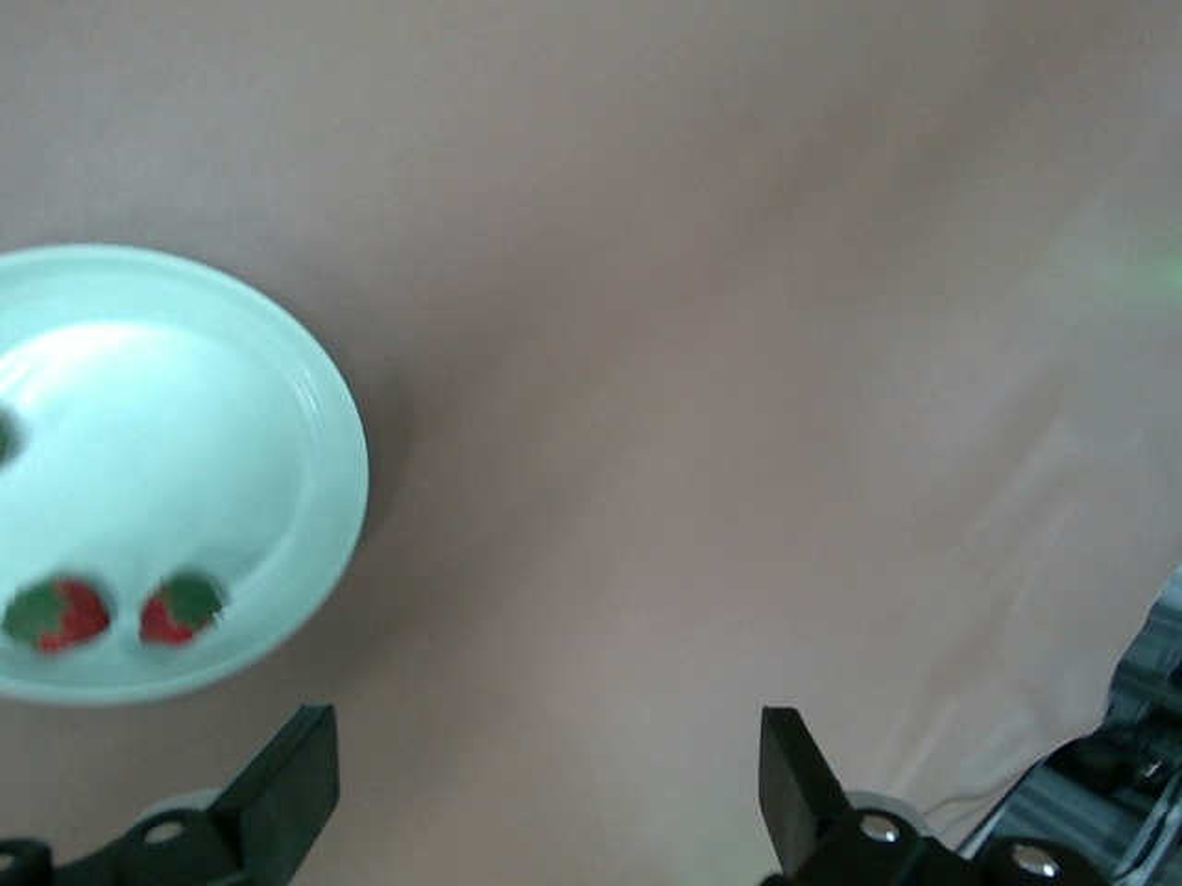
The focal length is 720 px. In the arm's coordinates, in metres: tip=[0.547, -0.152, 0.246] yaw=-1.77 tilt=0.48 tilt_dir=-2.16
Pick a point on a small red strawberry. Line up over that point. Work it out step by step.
Small red strawberry: pixel (60, 613)
Where the gripper would land: (376, 463)
Error right in the picture ~ -0.140 m
Error up in the picture ~ -0.038 m
Picture right, in the arm's axes = (cos(yaw), sin(yaw)) = (cos(-1.77), sin(-1.77)) = (-0.198, -0.980)
Picture up, in the arm's axes = (-sin(yaw), cos(yaw)) = (0.980, -0.198)
Move = error right * picture right + error up * picture up = -0.140 * (-0.198, -0.980) + (-0.038) * (0.980, -0.198) = (-0.010, 0.145) m
Goal = tip + move = (0.547, -0.152) + (-0.010, 0.145) = (0.537, -0.007) m
Distance to move = sqrt((-0.010)**2 + 0.145**2) = 0.145 m
Lined up before the move (within 0.02 m)? 0.145 >= 0.02, so no
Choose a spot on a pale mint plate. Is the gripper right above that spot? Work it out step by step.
Pale mint plate: pixel (191, 438)
Where the gripper would land: (376, 463)
Error right in the picture ~ -0.083 m
Error up in the picture ~ 0.025 m
Picture right, in the arm's axes = (cos(yaw), sin(yaw)) = (cos(-1.77), sin(-1.77)) = (-0.198, -0.980)
Picture up, in the arm's axes = (-sin(yaw), cos(yaw)) = (0.980, -0.198)
Move = error right * picture right + error up * picture up = -0.083 * (-0.198, -0.980) + 0.025 * (0.980, -0.198) = (0.041, 0.076) m
Goal = tip + move = (0.547, -0.152) + (0.041, 0.076) = (0.588, -0.076) m
Distance to move = sqrt(0.041**2 + 0.076**2) = 0.086 m
Lined up (within 0.02 m)? 0.086 >= 0.02, so no
